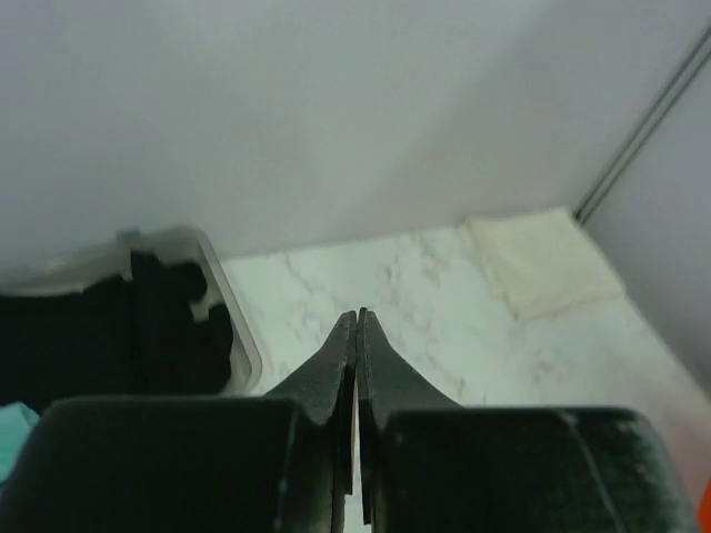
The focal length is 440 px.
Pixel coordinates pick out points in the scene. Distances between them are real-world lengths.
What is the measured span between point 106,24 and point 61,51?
56 millimetres

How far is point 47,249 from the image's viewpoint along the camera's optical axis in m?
0.631

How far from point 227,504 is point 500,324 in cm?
74.6

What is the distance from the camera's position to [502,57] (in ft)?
2.005

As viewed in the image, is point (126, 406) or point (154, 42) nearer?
point (126, 406)

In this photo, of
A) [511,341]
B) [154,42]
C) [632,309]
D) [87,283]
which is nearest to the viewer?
[154,42]

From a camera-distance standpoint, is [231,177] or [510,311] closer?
[231,177]

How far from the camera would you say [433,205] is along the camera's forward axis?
2.740 feet

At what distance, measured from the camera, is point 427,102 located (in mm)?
637

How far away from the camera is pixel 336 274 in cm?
74.8

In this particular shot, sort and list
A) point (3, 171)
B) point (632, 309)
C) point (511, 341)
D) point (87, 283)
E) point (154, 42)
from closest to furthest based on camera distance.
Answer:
point (154, 42), point (3, 171), point (87, 283), point (511, 341), point (632, 309)

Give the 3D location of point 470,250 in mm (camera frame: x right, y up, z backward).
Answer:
(205, 34, -822)

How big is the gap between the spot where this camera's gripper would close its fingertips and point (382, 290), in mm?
593

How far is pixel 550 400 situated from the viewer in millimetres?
661

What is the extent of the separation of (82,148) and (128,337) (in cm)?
24.7

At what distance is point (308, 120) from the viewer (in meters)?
0.600

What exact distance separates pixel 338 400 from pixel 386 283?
67.4 centimetres

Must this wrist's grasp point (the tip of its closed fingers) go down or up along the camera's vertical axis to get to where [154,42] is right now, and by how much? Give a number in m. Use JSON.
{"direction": "up", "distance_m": 0.262}

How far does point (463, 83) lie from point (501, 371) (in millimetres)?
438

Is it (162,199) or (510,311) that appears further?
(510,311)

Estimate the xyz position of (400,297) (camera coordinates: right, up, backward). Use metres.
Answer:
(0.065, -0.049, -0.738)

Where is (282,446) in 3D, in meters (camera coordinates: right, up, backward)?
(-0.006, -0.014, -0.034)

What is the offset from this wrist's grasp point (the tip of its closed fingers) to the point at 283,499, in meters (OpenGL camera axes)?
(-0.005, 0.000, 0.115)

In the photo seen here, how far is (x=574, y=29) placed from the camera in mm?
610

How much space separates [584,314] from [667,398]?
0.175 metres

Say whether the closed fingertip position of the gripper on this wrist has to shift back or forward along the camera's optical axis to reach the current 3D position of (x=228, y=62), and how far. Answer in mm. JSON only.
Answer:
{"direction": "forward", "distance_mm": 356}

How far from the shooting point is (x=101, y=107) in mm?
501
